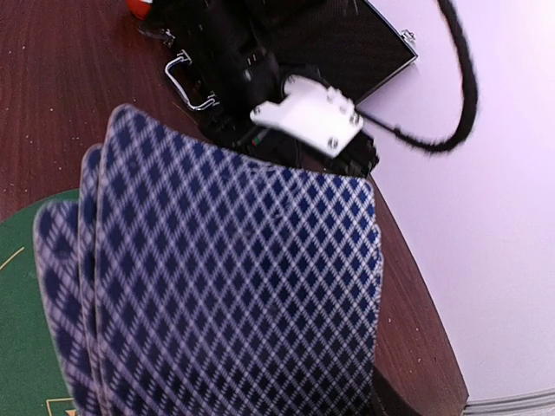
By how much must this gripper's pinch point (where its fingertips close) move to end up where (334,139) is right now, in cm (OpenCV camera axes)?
(3.5, -10.0, 10.4)

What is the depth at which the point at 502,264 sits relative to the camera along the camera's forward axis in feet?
1.416

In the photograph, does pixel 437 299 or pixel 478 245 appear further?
pixel 437 299

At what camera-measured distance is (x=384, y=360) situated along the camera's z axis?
0.394 meters

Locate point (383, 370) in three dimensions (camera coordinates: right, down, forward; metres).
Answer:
(0.157, 0.252, 0.384)

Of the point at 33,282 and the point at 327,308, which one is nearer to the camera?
the point at 327,308

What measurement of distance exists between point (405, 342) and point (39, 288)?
52.0 cm

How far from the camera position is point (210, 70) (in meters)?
0.188

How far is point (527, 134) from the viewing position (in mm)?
363

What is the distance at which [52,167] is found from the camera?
0.249 metres

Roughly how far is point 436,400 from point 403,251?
0.311 metres

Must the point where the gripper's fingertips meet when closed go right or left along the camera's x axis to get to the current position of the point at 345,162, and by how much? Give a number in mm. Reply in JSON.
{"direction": "right", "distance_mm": 43}

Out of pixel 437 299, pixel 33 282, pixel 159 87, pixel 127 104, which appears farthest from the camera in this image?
pixel 437 299

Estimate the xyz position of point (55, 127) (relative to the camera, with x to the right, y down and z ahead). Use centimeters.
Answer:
(-26.4, -9.1, 26.5)

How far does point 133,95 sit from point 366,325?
40.0 centimetres

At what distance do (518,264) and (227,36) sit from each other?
1.864 ft

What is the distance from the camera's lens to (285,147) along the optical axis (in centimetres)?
21.5

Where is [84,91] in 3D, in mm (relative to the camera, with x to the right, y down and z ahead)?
(-257, -149, 304)

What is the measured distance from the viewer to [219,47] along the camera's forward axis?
0.171m

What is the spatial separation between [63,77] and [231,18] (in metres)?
0.294

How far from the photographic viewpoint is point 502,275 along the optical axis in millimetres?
434

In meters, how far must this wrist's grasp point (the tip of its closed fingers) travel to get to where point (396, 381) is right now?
0.416

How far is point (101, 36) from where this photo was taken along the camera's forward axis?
13.88 inches

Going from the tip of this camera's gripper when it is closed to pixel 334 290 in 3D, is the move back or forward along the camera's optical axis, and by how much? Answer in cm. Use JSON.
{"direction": "back", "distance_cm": 2.8}

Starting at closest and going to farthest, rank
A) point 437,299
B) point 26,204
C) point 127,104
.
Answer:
point 26,204
point 127,104
point 437,299

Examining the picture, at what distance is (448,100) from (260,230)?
536 millimetres

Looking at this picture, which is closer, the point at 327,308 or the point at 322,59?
the point at 327,308
